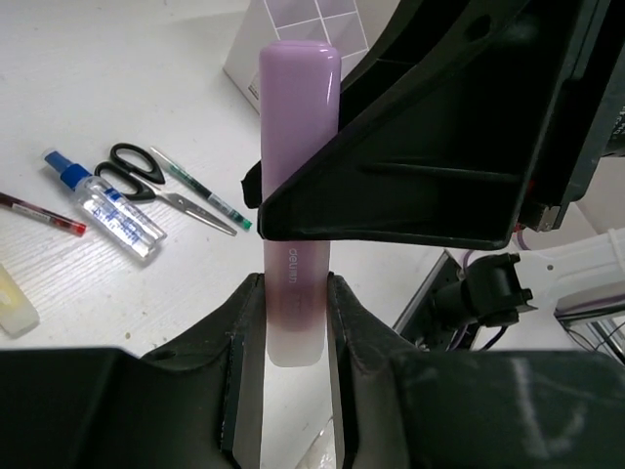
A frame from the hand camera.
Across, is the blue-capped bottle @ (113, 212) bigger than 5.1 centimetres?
No

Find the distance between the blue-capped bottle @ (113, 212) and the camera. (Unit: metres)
0.355 metres

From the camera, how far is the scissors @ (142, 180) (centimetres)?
40.5 centimetres

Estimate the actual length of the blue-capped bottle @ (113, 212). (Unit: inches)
5.2 inches

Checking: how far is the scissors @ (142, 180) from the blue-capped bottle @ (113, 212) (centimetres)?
6.2 centimetres

